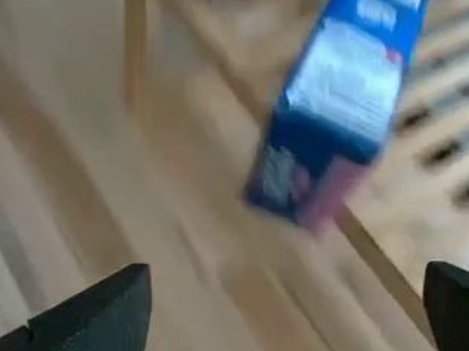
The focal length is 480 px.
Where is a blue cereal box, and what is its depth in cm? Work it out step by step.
Location: (325, 139)
Endpoints: (292, 69), (395, 114)
Size in the image = √((395 − 292)² + (114 − 69)²) = 112 px
Real size ≈ 4.2 cm
Depth = focal length × real size / size in the image = 480 × 4.2 / 112 = 18.0 cm
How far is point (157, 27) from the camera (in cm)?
50.5
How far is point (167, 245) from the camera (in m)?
0.396
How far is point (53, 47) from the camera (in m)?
0.482
